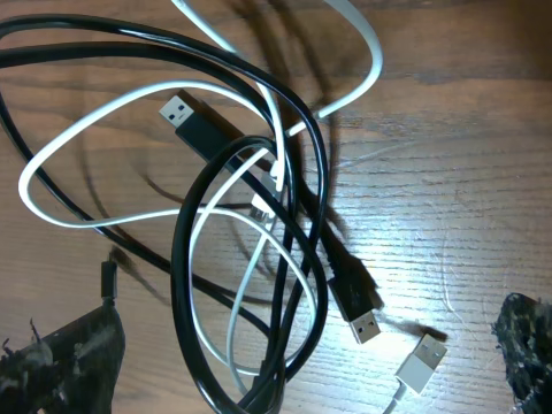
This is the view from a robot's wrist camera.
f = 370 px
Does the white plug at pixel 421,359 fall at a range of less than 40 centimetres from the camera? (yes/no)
Yes

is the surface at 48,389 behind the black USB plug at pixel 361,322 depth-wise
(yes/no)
No

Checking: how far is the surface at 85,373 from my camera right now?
Approximately 8.4 centimetres

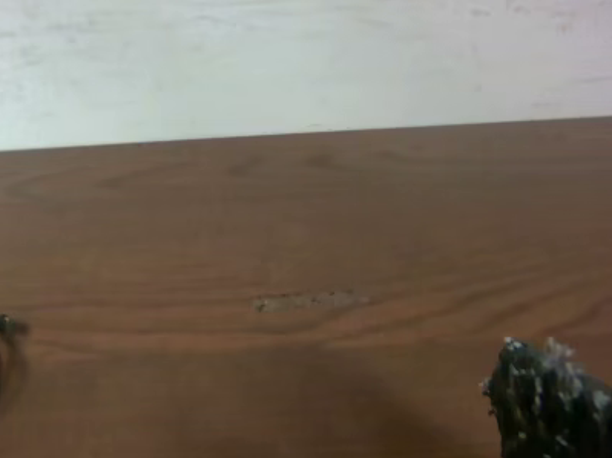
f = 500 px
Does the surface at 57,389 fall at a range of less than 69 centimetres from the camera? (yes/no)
Yes

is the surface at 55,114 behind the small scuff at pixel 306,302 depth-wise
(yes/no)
Yes

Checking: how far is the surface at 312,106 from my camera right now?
Approximately 60.6 centimetres

